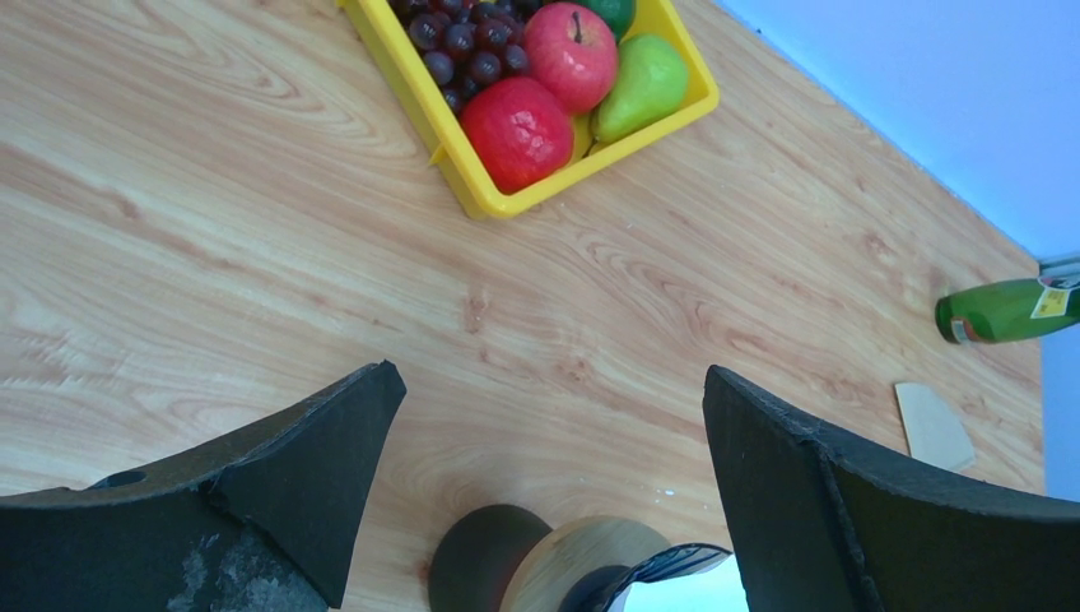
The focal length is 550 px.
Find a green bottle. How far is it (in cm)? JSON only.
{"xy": [1006, 311], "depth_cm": 58.8}
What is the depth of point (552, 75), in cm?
38.8
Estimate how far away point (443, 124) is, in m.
0.34
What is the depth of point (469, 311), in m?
0.39
